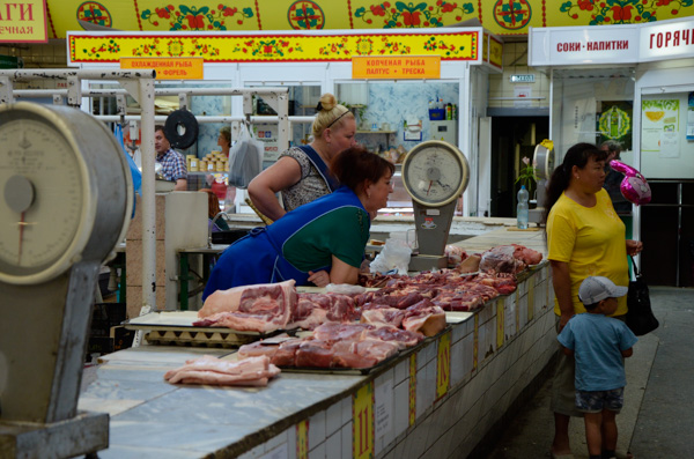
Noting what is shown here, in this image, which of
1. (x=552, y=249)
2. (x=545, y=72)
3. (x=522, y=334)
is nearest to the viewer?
(x=552, y=249)

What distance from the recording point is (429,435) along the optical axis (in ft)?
10.7

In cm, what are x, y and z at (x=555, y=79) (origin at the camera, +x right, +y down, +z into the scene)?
(282, -203, 1198)

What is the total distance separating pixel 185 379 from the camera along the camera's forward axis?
7.55 feet

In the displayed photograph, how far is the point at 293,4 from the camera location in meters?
13.6

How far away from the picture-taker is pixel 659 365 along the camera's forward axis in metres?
7.02

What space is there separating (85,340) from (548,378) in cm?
554

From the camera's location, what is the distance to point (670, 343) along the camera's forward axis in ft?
25.9

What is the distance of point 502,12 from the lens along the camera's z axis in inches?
520

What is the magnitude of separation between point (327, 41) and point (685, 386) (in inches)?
312

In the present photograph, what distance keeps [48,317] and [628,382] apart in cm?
557

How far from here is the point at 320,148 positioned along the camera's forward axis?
4.69 metres

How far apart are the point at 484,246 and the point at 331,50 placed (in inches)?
273

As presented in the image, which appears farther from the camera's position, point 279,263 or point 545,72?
point 545,72

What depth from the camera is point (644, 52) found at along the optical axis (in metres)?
11.1

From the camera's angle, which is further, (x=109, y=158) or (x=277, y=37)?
(x=277, y=37)

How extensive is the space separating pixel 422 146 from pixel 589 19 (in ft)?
27.8

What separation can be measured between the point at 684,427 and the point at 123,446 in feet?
14.2

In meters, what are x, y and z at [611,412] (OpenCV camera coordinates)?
(1.30, 0.90, 4.37)

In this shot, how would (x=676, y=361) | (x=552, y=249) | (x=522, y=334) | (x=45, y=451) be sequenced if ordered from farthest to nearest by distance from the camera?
(x=676, y=361), (x=522, y=334), (x=552, y=249), (x=45, y=451)

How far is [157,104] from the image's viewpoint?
13.3m

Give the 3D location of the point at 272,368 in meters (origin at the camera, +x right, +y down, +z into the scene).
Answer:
(-0.20, 0.37, 2.38)

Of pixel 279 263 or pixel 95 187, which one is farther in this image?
pixel 279 263
